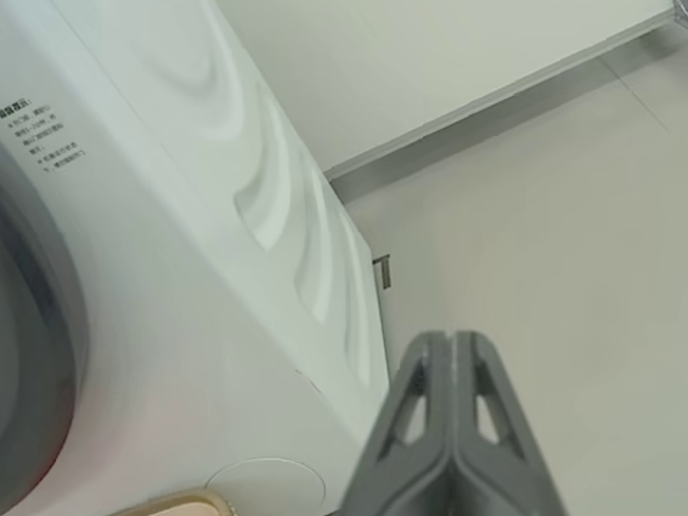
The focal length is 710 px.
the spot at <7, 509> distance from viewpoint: 57.1 centimetres
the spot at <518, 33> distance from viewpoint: 107.2 centimetres
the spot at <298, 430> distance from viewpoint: 60.1 centimetres
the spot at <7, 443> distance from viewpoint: 53.3 centimetres
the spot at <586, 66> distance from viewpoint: 122.0 centimetres
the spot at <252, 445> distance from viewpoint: 60.2 centimetres
